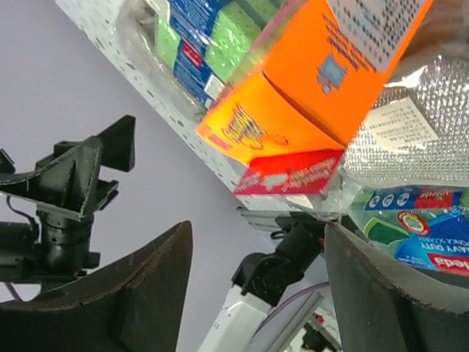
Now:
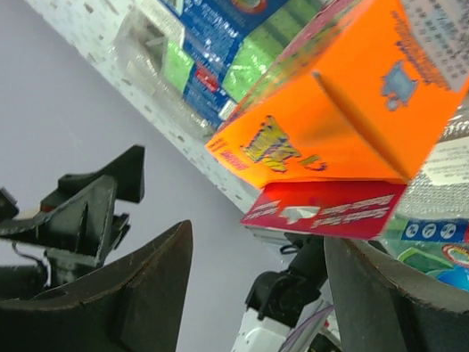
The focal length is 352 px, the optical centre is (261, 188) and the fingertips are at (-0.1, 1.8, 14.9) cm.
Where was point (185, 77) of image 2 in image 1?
[174, 54]
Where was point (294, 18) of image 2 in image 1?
out of view
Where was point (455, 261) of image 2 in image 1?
[409, 229]
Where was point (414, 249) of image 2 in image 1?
[375, 219]
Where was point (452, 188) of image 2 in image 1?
[398, 152]
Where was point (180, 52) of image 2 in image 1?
[168, 28]
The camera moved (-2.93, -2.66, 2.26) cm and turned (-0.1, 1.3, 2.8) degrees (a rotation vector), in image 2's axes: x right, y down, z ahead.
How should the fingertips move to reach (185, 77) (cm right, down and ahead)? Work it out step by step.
Match in image 1: (174, 54)
Lens distortion: small
Corrected for the turn = (174, 54) rotated by (0.1, -1.3, -2.8) degrees = (159, 57)
Shift in x = 159 - 185 = -26 px
Pixels from centre = 159 - 261 = -102 px
Depth = (focal length * move right - pixels from centre * move ahead) / shift = (352 * (-2.93) - (-102) * 2.26) / (-26) = (-1031.36 - (-230.52)) / (-26) = -800.84 / (-26) = 30.8 cm
Right of the camera = (x - centre x) * depth / focal length = (185 - 261) * 30.8 / 352 = -6.7 cm
Down from the camera = (y - centre y) * depth / focal length = (77 - 188) * 30.8 / 352 = -9.7 cm
Offset = (right, down, depth) - fingertips = (-6.7, -9.7, 30.8) - (-0.1, 1.8, 14.9) = (-6.6, -11.5, 15.9) cm
Would the fingertips close on that exact spot? no
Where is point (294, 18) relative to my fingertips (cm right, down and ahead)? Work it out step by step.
Match in image 1: out of view, so can't triangulate
Depth by eye: about 22.2 cm
Right of the camera = (x - centre x) * depth / focal length = (294 - 261) * 22.2 / 352 = 2.1 cm
Down from the camera = (y - centre y) * depth / focal length = (18 - 188) * 22.2 / 352 = -10.7 cm
Offset = (right, down, depth) - fingertips = (2.1, -10.7, 22.2) - (-0.1, 1.8, 14.9) = (2.2, -12.5, 7.3) cm
Would the fingertips close on that exact spot? no
